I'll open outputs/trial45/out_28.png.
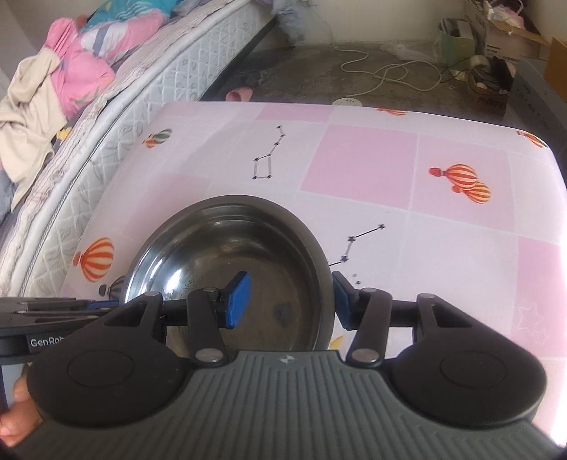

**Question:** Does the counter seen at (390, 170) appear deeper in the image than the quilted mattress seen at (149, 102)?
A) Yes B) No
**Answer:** B)

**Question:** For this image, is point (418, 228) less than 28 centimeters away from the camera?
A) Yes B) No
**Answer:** A)

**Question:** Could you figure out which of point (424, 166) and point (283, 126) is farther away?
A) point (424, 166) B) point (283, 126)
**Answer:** B)

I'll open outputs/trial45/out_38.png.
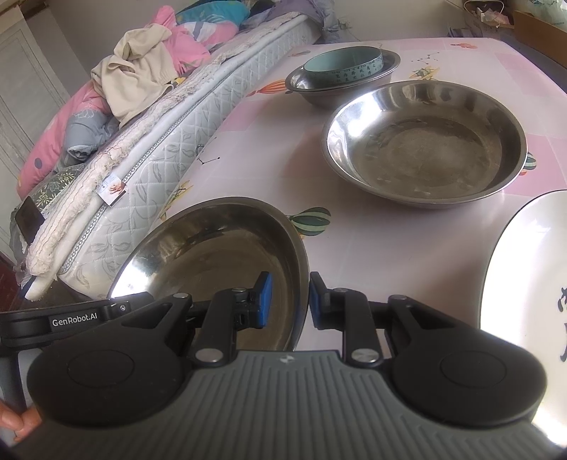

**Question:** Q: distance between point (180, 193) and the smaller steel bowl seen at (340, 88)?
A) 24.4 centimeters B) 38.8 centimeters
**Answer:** A)

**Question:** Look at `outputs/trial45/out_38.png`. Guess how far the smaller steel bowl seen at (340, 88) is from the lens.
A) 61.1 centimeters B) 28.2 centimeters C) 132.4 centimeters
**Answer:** B)

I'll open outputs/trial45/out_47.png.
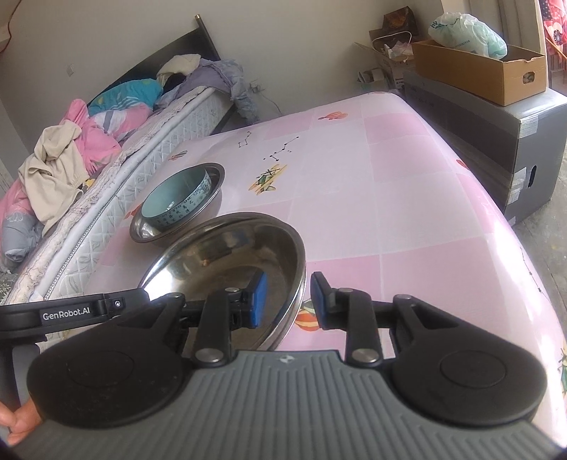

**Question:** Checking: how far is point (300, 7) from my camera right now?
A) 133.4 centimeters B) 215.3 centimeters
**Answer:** A)

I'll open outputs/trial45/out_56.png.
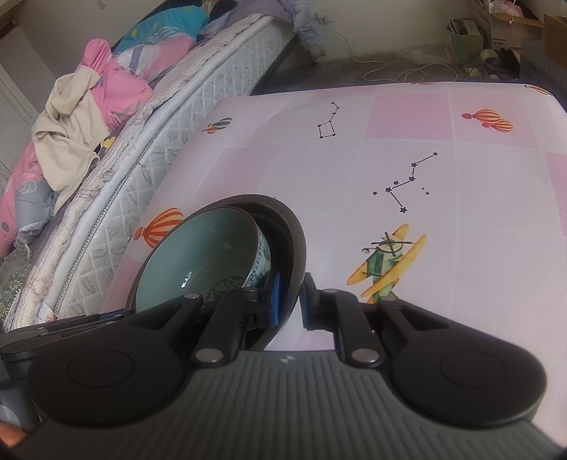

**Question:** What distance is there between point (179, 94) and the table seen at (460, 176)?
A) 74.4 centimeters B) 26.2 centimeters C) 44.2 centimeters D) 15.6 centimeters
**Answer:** A)

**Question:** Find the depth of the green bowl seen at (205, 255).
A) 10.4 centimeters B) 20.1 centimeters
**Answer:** B)

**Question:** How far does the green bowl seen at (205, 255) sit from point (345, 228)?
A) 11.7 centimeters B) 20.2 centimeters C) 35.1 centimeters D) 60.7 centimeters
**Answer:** A)

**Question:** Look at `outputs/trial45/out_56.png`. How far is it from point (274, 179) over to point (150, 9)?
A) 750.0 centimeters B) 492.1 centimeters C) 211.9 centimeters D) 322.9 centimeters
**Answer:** C)

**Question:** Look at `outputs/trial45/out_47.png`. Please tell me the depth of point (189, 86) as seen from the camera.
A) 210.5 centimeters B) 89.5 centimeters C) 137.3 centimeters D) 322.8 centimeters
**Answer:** C)

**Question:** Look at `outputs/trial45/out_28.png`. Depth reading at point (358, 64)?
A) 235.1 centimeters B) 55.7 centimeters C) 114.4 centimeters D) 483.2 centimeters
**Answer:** C)

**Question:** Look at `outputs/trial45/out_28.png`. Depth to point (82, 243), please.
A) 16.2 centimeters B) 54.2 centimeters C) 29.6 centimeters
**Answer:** C)

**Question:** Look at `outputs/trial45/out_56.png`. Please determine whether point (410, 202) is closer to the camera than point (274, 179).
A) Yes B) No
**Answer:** A)

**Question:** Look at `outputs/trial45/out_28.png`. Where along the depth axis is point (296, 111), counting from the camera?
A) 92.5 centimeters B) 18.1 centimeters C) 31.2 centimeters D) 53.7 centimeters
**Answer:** C)

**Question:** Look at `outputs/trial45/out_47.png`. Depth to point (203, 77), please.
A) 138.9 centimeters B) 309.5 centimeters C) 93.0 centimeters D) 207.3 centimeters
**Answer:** A)

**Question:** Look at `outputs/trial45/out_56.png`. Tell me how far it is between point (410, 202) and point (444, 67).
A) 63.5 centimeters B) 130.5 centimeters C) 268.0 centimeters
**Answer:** B)

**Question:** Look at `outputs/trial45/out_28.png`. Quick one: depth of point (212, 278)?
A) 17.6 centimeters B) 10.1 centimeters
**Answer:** A)

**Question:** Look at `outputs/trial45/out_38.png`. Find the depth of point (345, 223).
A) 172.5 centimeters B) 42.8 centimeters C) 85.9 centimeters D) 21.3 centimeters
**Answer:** D)

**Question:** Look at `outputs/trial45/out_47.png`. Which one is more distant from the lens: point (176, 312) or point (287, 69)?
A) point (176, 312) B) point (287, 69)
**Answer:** B)

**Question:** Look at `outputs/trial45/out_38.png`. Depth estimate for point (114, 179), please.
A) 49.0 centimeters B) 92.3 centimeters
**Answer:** A)

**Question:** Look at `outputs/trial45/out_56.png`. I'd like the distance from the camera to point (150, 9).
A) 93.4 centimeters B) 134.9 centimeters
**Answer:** B)

